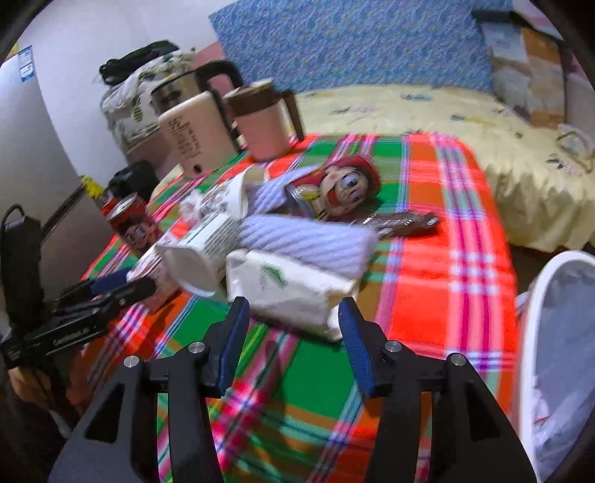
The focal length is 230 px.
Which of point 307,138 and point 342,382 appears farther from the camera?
point 307,138

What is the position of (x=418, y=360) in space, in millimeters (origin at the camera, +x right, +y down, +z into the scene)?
(48, 42, 68)

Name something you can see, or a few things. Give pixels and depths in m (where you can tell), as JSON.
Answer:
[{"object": "brown wrapper", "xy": [402, 223], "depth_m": 0.177}, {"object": "white paper packet", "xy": [286, 290], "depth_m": 0.137}, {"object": "white bin", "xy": [532, 327]}, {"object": "foam net sleeve", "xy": [312, 237]}]

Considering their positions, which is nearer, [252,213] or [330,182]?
[330,182]

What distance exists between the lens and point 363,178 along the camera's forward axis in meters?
0.19

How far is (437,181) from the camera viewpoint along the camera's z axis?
0.713 feet

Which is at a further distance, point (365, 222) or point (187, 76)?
point (187, 76)

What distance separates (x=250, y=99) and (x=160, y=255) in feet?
0.88

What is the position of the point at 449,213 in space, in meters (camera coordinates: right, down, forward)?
(0.152, -0.031, 0.180)

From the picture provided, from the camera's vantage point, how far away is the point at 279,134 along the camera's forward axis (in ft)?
1.15

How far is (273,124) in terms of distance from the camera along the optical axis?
333mm

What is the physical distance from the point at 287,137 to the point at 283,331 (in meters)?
0.33

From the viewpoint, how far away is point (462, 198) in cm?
18.8

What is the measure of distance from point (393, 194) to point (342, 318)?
16.5cm

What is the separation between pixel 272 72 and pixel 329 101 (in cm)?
54.6

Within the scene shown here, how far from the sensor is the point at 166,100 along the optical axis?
0.32 meters

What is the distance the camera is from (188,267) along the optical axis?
6.75 inches

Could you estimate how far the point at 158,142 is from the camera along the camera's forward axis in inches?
38.15
